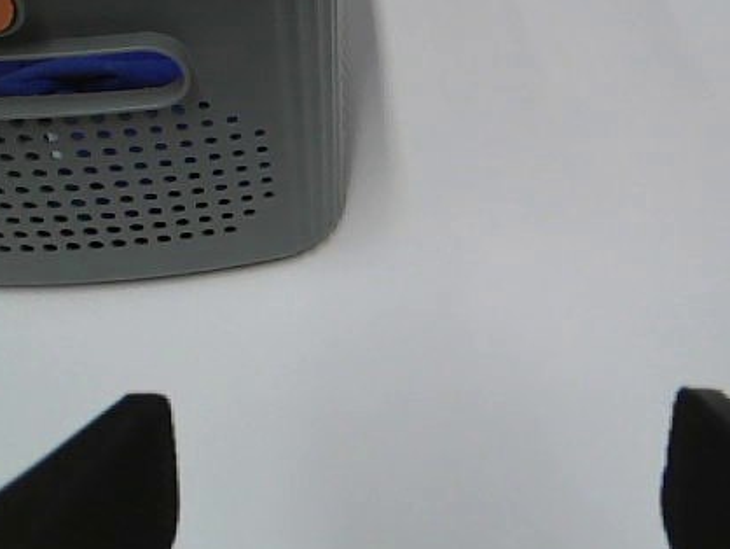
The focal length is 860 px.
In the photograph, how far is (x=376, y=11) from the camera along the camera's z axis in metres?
0.588

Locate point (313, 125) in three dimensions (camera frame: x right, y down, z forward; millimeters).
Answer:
(-23, -67, 383)

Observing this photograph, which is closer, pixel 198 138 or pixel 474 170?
pixel 198 138

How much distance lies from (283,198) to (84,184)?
8.8 cm

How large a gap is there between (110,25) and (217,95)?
0.051 metres

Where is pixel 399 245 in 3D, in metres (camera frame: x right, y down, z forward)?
(0.018, -0.016, 0.463)

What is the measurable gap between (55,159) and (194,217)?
0.067 m

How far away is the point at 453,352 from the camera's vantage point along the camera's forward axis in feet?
1.381

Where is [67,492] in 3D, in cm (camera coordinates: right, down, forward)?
(-3.0, 2.2, 9.2)

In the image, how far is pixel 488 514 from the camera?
372 mm

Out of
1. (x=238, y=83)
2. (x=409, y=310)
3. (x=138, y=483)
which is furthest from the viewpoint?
(x=409, y=310)

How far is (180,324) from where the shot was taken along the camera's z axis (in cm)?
43.5

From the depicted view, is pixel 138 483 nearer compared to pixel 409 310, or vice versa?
pixel 138 483

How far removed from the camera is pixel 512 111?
1.722 ft

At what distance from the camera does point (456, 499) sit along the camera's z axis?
0.376 meters

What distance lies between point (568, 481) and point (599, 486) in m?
0.014

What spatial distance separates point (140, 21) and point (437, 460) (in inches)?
8.66

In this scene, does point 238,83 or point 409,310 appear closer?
point 238,83

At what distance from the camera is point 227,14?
31.8 cm

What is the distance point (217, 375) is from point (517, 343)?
0.145 meters

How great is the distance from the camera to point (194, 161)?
0.382 m

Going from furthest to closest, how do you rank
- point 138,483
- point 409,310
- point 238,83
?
point 409,310 > point 238,83 > point 138,483

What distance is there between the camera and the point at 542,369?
0.413 m
